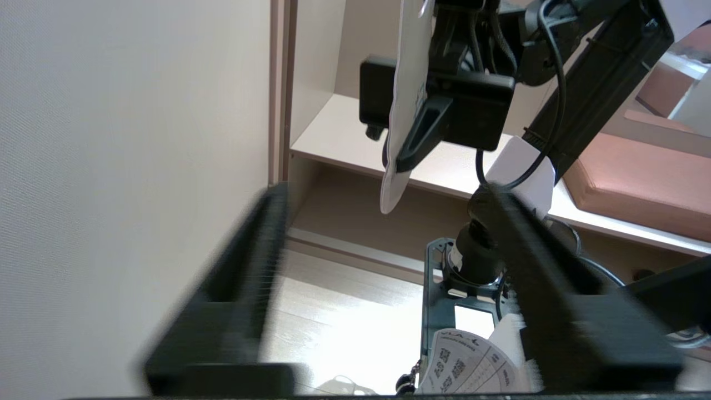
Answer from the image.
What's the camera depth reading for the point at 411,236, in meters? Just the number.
1.395
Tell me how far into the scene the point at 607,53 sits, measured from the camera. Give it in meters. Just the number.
0.417
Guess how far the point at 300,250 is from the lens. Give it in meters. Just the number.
1.260
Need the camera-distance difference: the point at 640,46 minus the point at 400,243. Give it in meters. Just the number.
-0.943
